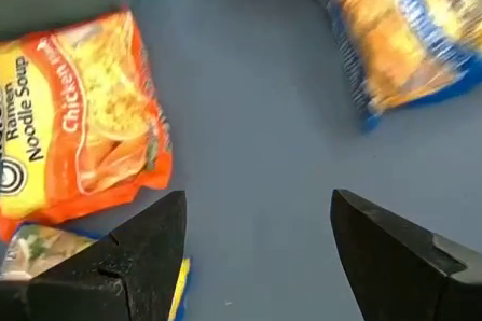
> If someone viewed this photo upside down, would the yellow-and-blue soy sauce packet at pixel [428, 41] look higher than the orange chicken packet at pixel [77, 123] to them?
No.
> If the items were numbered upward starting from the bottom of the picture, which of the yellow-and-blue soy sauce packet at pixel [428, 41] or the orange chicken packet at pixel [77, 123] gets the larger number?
The yellow-and-blue soy sauce packet.
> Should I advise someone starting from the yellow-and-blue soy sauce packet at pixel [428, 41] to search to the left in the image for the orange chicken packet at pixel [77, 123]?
Yes.
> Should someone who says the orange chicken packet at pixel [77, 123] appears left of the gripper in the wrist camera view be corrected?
No.
